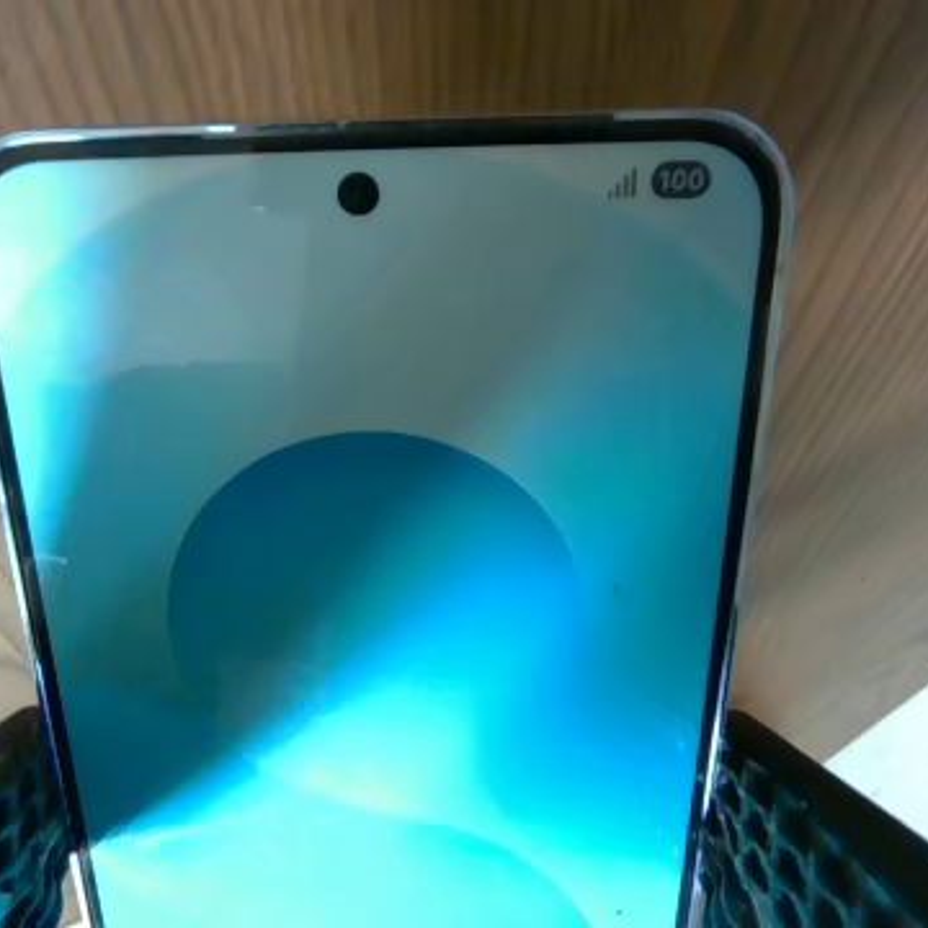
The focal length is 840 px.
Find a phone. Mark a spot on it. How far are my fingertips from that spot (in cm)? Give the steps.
Where the fingertips would meet: pixel (364, 762), depth ≈ 9.5 cm
Phone: pixel (375, 346), depth ≈ 7.4 cm
Ahead = object depth - fingertip depth = 7.4 - 9.5 = -2.1 cm
Right of the fingertips ≈ 0.1 cm
Down from the fingertips ≈ -4.4 cm
Distance = sqrt(ahead^2 + right^2 + down^2) = sqrt((-2.1)^2 + 0.1^2 + (-4.4)^2) = 4.9 cm
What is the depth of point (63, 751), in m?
0.089
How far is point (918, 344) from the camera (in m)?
0.243
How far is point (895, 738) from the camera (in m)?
0.730
